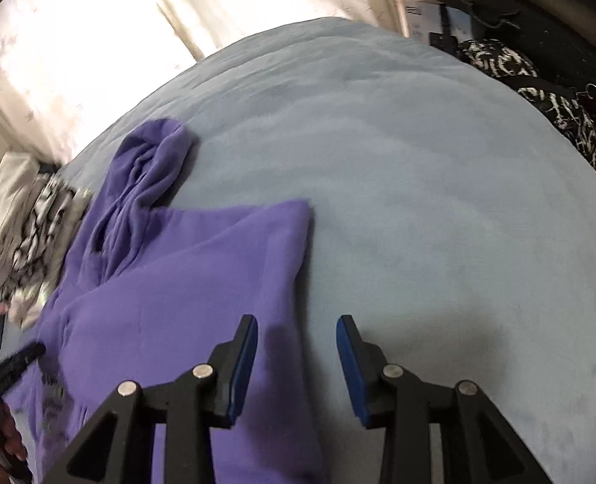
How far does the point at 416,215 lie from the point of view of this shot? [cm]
Approx. 17.6 cm

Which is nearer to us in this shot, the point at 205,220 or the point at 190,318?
The point at 190,318

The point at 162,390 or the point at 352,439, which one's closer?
The point at 162,390

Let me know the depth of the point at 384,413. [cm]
Approx. 6.1 cm

